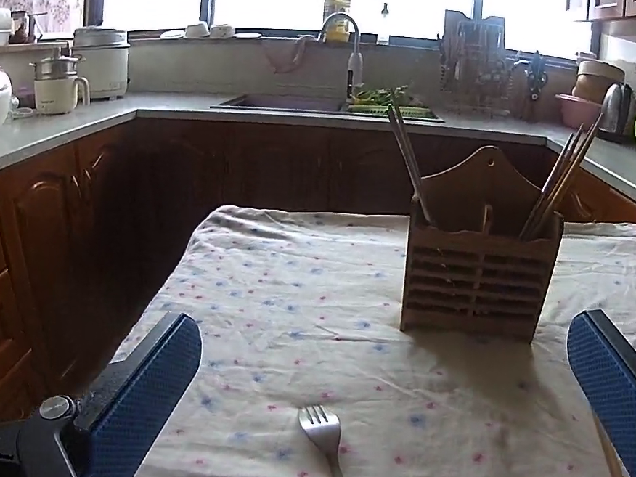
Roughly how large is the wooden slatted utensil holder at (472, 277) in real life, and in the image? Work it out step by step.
True size: about 19.2 cm
Edges: (476, 332), (492, 146)
Size in the image = sqrt((492 - 476)^2 + (332 - 146)^2) = 187 px
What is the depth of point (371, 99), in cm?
159.0
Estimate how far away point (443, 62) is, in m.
1.741
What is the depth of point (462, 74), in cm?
175.4
